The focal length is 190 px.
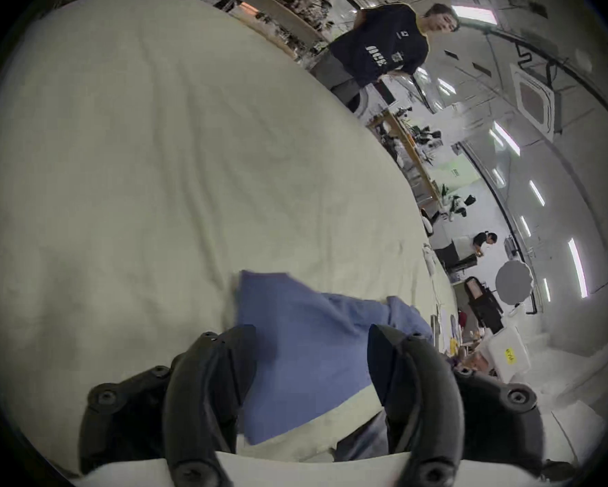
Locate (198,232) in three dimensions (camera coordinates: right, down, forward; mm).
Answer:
(-87, -9, 145)

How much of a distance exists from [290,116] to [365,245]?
28.7 cm

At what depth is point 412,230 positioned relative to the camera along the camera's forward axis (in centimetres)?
75.0

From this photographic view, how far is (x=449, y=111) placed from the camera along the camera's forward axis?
4241mm

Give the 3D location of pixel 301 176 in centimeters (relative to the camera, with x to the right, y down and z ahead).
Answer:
(-0.4, -9.9, 27.8)

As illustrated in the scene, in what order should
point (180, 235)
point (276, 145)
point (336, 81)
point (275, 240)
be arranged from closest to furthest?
point (180, 235)
point (275, 240)
point (276, 145)
point (336, 81)

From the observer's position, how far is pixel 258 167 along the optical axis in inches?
8.61

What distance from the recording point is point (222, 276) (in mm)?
151

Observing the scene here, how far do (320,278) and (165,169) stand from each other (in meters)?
0.206

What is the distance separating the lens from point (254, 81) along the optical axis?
275 mm

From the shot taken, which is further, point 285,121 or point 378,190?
point 378,190

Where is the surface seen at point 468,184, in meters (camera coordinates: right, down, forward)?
(4.126, -1.466, 3.590)

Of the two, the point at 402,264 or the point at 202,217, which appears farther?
the point at 402,264

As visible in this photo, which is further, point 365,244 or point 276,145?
point 365,244

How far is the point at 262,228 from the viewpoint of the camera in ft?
0.649

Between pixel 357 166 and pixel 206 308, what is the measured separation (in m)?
0.493

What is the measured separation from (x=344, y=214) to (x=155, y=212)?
28.7 cm

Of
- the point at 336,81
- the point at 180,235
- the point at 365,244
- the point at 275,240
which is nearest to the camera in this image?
the point at 180,235

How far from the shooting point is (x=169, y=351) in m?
0.102

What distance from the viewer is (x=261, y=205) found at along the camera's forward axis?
206 mm

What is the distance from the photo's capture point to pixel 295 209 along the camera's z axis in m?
0.247

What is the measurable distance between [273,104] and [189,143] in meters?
0.217

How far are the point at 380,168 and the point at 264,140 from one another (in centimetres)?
60.7
